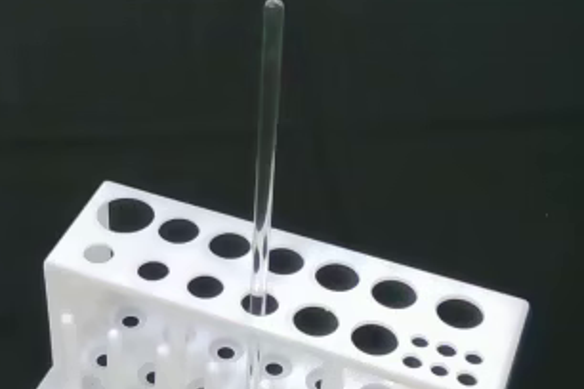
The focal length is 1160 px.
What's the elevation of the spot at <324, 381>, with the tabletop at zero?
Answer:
2.6in
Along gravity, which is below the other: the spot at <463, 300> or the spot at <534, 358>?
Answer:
the spot at <534, 358>
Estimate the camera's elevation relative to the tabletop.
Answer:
19.6in
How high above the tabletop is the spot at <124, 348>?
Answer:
1.2in
